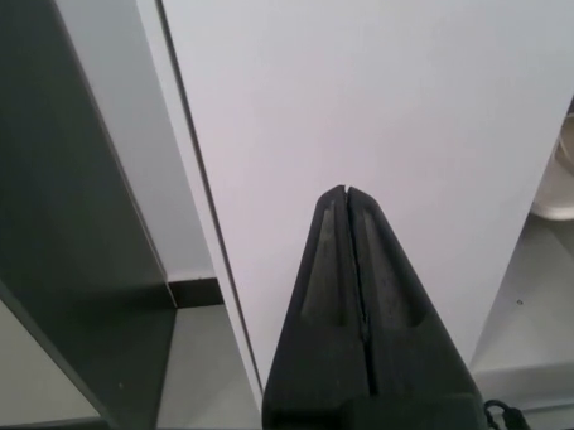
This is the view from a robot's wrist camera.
Could you check if the spot at pixel (x=280, y=241) is closer to the camera than 60cm? True or false?
True

What's the camera depth reading for the spot at pixel (x=92, y=329)?
Roughly 47.2cm.

What's the range from the camera to the spot at pixel (x=293, y=230)?
31.4cm, roughly.

Depth to the spot at pixel (x=326, y=28), please.
Approximately 22.1cm.

What's the distance from my viewpoint to the spot at pixel (x=451, y=172)?
28.4cm from the camera.

What's the camera depth reading for the spot at pixel (x=456, y=270)?
Looks like 35.2cm.

